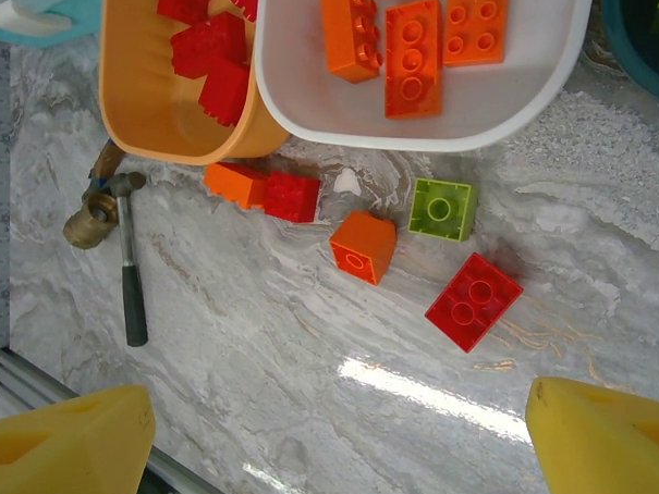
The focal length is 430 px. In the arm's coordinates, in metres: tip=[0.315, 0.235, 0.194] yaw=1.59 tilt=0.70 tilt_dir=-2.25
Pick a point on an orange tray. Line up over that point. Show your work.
Orange tray: pixel (127, 100)
Going straight down, the gripper lands at: (496, 300)
Error right in the image: about -0.271 m
Error up in the image: about 0.147 m
Image right, in the arm's axes = (cos(yaw), sin(yaw)) = (cos(1.59), sin(1.59)) = (-0.019, 1.000)
Image up, in the arm's axes = (-sin(yaw), cos(yaw)) = (-1.000, -0.019)
Move = error right * image right + error up * image up = -0.271 * (-0.019, 1.000) + 0.147 * (-1.000, -0.019) = (-0.142, -0.274) m
Goal = tip + move = (0.315, 0.235) + (-0.142, -0.274) = (0.173, -0.039) m
Distance to move = sqrt((-0.142)^2 + (-0.274)^2) = 0.309 m
Lined up to begin with (within 0.02 m)? 0.309 >= 0.02, so no
